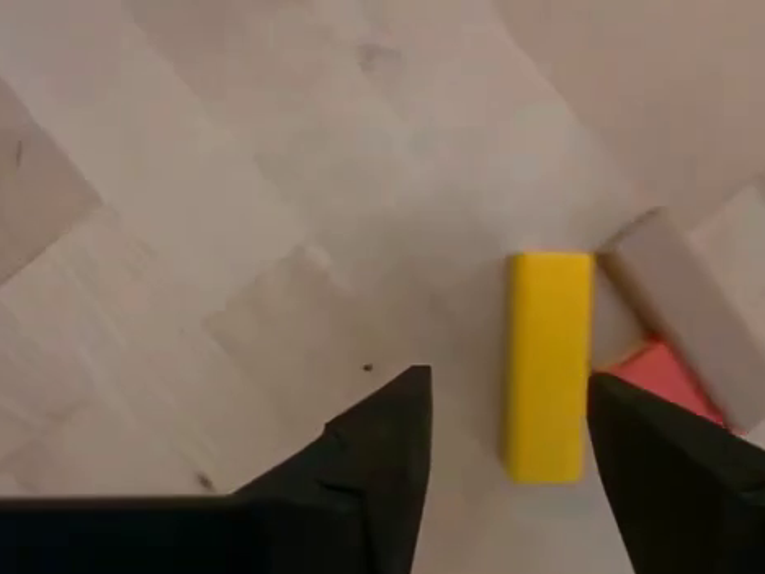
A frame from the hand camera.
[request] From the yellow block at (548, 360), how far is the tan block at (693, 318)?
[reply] about 1.8in
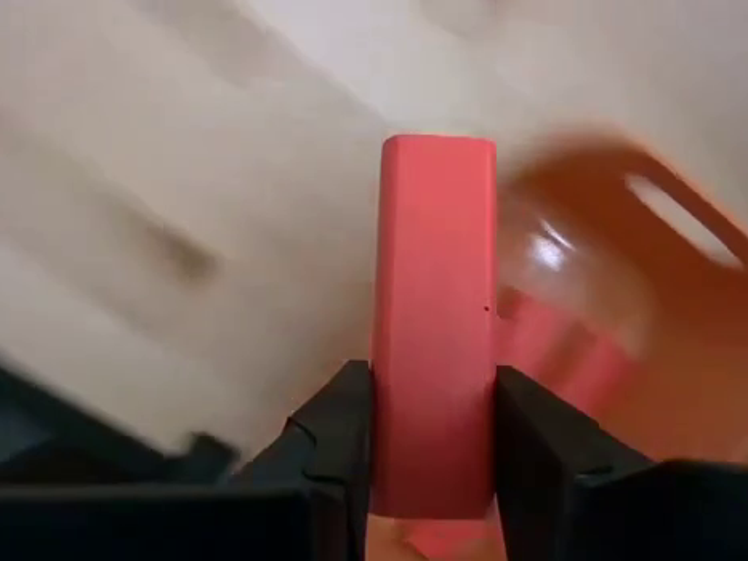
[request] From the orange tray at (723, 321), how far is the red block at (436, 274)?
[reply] about 7.0in
